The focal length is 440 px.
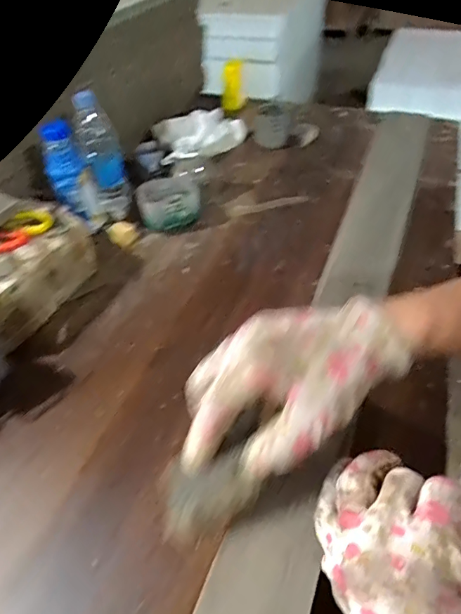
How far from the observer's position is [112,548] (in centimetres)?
42.9

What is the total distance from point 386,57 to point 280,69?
52.0 centimetres

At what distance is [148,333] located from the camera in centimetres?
64.0

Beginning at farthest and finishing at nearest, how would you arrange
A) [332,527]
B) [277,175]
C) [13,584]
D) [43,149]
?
[277,175], [43,149], [13,584], [332,527]

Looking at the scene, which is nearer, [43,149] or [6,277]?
[6,277]

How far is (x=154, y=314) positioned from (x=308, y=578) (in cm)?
44.7

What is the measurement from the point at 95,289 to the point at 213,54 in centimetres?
171.7

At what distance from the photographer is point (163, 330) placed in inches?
25.11

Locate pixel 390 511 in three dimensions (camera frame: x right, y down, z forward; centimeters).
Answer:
(8.1, 10.3, 22.2)

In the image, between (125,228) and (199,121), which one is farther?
(199,121)

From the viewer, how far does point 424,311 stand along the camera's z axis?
25.9 centimetres

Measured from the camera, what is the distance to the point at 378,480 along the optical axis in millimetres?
249

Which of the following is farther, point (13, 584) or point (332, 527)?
point (13, 584)

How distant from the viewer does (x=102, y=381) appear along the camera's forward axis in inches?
23.20

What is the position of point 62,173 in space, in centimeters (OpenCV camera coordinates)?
(-28.1, -22.3, 73.5)

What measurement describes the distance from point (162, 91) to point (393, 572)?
50.46 inches

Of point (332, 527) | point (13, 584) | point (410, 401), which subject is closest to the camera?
point (332, 527)

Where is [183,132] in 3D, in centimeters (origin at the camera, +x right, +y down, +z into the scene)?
(-10.4, -38.9, 98.1)

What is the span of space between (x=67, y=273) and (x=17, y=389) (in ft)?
0.621

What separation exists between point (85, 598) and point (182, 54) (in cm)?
119.9

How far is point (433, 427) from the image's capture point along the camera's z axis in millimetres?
534

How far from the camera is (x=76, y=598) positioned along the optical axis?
0.407 m

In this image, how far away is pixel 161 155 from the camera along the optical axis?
89.3cm
